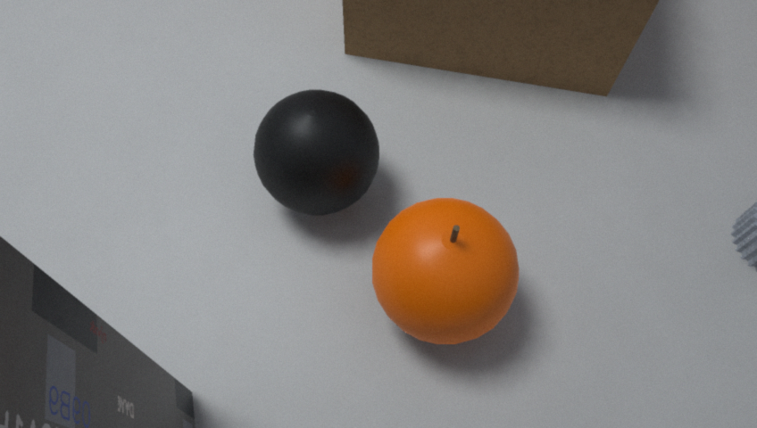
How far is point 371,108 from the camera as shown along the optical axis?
1.074ft

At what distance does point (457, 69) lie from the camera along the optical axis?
1.109 ft

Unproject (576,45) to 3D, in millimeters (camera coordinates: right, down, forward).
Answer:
(105, -90, 306)

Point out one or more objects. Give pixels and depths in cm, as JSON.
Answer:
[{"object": "ball", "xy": [316, 152], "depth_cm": 24.6}]

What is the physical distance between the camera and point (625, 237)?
289 millimetres

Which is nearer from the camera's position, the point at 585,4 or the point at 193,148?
the point at 585,4

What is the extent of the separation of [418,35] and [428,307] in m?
0.169

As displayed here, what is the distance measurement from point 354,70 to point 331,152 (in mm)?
111

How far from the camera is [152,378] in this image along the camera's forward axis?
19.8 centimetres

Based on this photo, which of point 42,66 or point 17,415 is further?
point 42,66

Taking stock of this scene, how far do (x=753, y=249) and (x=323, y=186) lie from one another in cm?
20.7

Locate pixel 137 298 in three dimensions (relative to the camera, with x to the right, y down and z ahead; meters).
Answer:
(-0.113, 0.040, 0.270)

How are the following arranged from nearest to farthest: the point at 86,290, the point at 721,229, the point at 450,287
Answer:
the point at 450,287 → the point at 86,290 → the point at 721,229

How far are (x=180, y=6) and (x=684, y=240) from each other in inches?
12.73

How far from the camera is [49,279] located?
5.38 inches

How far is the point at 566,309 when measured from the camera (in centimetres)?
27.0

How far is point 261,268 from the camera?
278 mm

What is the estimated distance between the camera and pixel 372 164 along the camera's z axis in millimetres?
264
